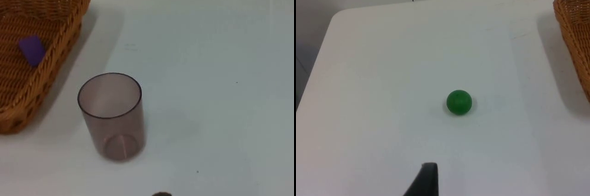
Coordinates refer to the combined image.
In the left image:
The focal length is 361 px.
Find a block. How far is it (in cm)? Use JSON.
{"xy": [31, 50], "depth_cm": 52.6}
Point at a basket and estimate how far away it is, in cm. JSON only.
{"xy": [59, 56], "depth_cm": 50.8}
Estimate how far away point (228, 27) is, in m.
0.640
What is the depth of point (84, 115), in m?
0.388
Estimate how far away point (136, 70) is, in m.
0.562
